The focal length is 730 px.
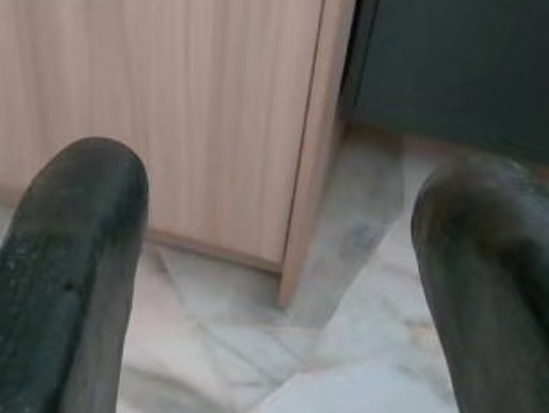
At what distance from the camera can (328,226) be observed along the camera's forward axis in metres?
1.15

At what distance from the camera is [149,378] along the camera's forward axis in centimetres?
92.2

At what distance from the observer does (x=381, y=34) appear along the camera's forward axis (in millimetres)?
886

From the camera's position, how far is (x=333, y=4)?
2.297 feet

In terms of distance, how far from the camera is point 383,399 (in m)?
0.94

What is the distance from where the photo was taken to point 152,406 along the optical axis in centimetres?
89.4

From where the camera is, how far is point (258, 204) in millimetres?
900

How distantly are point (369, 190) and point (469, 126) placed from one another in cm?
29.9

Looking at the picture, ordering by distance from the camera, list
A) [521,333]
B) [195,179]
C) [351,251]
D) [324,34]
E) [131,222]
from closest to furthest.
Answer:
[521,333] → [131,222] → [324,34] → [195,179] → [351,251]

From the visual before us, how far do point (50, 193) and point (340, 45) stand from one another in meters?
0.75

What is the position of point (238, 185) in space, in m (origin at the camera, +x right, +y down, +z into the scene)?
(-0.046, -0.026, 0.887)

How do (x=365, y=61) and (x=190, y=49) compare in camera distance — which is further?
(x=365, y=61)

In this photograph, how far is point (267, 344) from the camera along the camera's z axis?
38.59 inches

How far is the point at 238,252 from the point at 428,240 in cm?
86.8

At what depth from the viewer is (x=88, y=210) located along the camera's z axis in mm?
81

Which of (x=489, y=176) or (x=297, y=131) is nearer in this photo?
(x=489, y=176)

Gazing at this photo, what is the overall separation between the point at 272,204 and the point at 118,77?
23.9 cm

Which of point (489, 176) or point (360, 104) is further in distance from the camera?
point (360, 104)

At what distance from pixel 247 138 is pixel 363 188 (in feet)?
1.40

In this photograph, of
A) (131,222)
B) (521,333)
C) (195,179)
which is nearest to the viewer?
(521,333)

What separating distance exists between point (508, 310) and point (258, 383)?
2.895 feet

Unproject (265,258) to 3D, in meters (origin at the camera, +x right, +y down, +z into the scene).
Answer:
(-0.014, 0.067, 0.961)

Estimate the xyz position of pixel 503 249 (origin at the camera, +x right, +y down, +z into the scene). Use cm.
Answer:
(2.5, 0.5, 8.1)
